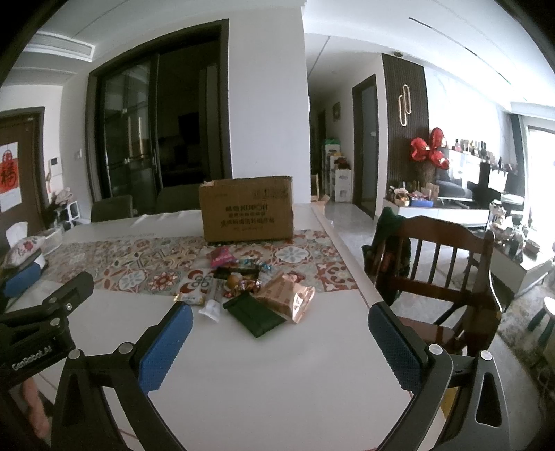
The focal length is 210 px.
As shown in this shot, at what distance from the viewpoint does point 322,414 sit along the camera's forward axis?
0.162 meters

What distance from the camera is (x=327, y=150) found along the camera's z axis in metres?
3.949

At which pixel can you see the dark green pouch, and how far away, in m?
(255,314), 0.295 m

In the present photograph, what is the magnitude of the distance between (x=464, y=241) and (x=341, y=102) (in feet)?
13.372

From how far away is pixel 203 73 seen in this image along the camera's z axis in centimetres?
135.9

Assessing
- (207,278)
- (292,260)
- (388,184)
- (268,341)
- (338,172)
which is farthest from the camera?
(338,172)

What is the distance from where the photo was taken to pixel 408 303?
1.289 m

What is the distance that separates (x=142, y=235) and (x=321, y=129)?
14.691 feet

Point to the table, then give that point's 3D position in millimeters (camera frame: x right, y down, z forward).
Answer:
(278, 364), at (-4, 151, 227)

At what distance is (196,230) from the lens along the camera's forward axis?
656 millimetres

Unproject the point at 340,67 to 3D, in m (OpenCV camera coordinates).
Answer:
(0.916, -2.649, 2.415)

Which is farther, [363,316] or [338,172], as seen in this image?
[338,172]

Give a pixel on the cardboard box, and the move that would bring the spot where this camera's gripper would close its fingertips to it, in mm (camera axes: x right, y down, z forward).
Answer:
(246,211), offset (-84, -102, 381)

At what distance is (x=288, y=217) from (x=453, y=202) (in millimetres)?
3022

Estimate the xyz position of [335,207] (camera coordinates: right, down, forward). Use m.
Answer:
(0.892, -0.523, 3.424)

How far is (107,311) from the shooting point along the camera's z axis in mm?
285

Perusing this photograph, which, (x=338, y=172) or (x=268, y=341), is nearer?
(x=268, y=341)

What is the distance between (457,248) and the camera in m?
0.434

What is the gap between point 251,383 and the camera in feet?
0.662

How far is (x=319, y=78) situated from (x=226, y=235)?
3.822 metres

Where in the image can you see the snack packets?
(284, 295)

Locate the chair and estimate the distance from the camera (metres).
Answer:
(442, 232), 0.455 metres
